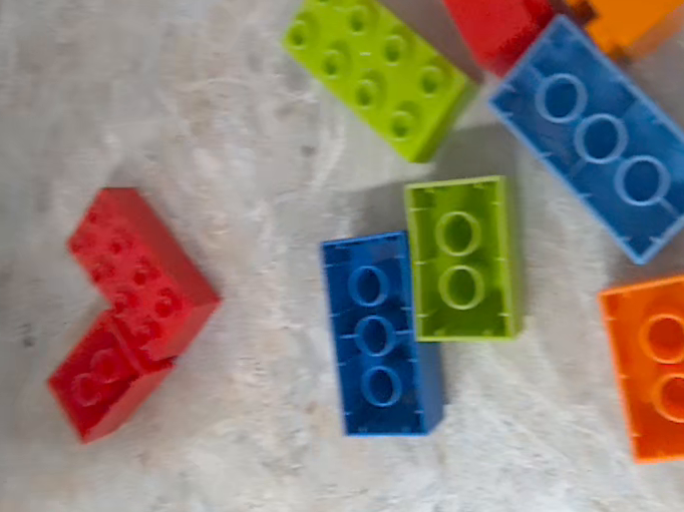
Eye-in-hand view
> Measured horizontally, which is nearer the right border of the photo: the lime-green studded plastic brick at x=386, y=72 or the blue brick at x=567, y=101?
the blue brick
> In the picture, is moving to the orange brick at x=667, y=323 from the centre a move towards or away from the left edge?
away from
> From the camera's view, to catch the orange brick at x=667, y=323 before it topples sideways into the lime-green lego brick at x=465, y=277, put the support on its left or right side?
left
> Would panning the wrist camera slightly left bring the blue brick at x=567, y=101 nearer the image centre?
no
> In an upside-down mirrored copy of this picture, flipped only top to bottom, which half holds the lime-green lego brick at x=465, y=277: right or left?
right
